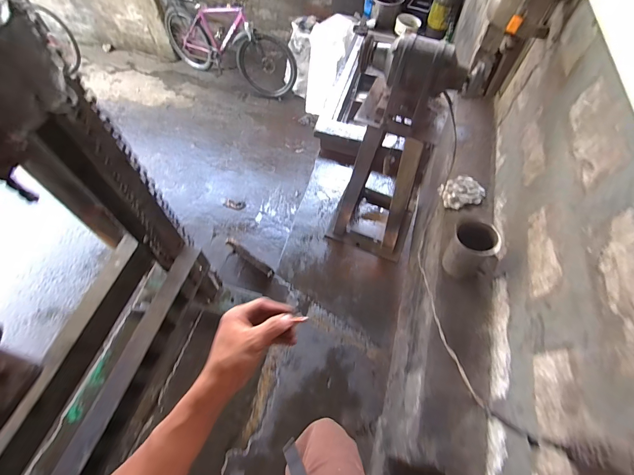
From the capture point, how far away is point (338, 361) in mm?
1472

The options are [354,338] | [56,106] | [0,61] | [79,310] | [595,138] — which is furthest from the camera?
[354,338]

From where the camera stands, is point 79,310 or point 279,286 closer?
point 79,310

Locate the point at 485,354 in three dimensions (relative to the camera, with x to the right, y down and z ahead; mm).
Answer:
(524, 364, 972)

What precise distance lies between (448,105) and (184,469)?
1.331 meters

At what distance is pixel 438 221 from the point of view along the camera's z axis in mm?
1316

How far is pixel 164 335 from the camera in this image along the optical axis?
107.1 centimetres

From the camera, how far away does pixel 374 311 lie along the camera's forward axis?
5.281ft

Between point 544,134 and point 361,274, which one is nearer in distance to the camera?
point 544,134

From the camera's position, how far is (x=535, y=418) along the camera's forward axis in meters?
0.703

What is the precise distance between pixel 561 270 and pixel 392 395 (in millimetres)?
848

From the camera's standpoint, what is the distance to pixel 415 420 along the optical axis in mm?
914

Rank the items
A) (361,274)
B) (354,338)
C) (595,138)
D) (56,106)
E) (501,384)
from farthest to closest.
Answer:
(361,274), (354,338), (501,384), (595,138), (56,106)

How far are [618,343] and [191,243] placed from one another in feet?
3.805

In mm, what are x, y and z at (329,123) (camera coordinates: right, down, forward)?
(85, -783, 2139)

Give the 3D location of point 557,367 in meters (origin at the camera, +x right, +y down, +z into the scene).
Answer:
(0.529, 0.285, 0.687)

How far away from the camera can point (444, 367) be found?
93.2cm

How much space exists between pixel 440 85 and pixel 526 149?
0.427m

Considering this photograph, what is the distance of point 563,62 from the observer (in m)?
1.037

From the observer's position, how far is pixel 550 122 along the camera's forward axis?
101.1 centimetres

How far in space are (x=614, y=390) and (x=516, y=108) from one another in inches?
46.61

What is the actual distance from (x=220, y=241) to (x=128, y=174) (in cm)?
108.3

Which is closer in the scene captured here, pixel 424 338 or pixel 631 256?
pixel 631 256
